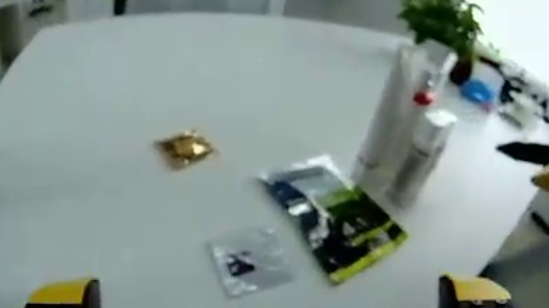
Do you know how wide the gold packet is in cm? 6.1cm.
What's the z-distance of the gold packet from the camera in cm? 36.7cm.
